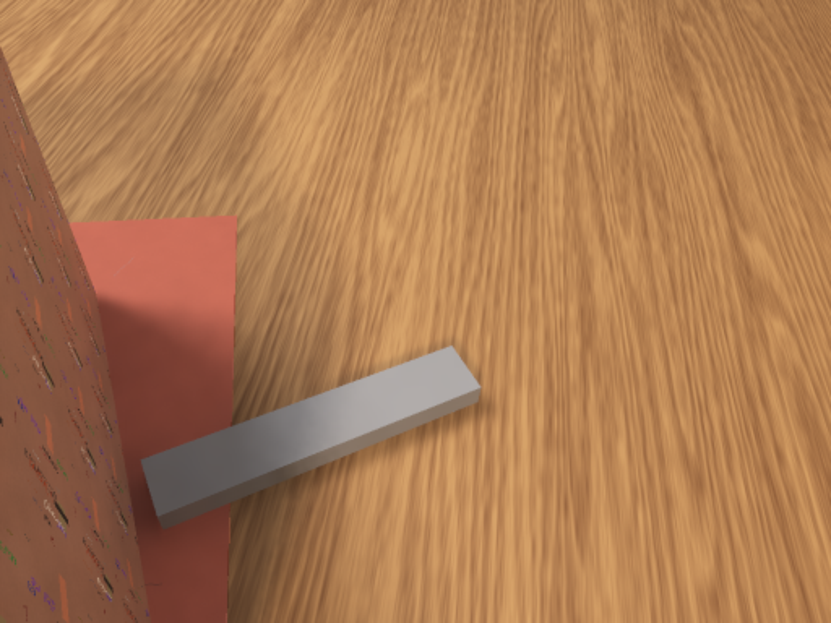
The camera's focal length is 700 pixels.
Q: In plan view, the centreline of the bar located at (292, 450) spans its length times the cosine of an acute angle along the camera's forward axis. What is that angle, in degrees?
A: 58°
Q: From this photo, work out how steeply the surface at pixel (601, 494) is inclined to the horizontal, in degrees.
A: 0°
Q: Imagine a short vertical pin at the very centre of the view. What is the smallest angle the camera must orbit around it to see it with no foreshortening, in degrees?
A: 47°
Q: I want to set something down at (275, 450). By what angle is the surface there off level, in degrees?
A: 0°
